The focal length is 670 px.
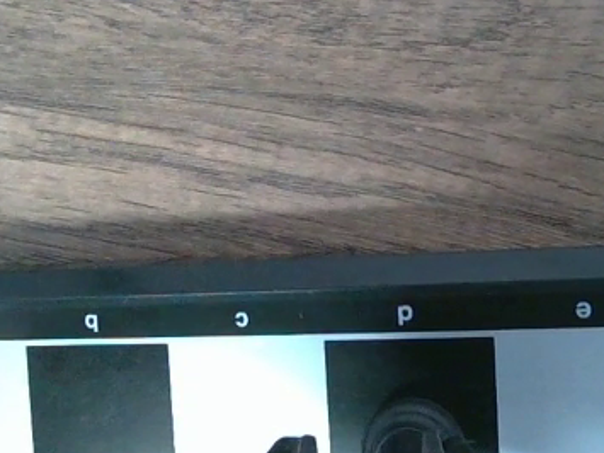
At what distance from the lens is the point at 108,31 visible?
0.154 metres

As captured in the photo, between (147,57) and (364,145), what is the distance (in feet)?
0.175

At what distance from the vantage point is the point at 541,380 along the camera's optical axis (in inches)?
4.55

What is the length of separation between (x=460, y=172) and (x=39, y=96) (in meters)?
0.098

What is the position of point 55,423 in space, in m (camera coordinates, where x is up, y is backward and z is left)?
(-0.040, -0.140, 0.050)

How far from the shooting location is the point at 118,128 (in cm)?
15.4

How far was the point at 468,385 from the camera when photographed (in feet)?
0.389

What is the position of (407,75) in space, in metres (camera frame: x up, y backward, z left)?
(0.031, -0.138, -0.022)

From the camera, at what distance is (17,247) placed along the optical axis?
0.526 feet

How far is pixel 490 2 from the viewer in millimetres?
133

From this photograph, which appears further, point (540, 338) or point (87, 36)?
point (87, 36)

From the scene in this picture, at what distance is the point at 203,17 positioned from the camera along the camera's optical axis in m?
0.149

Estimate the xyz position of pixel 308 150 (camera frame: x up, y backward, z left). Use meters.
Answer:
(0.016, -0.143, -0.002)

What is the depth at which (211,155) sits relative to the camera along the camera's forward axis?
148 millimetres

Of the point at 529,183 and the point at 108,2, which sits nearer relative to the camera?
the point at 529,183

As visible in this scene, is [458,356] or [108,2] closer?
[458,356]

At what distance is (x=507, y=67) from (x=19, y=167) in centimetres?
11.2

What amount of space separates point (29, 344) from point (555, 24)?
4.94 inches

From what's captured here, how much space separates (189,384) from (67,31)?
3.36 inches

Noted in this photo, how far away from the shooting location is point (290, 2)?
0.472ft
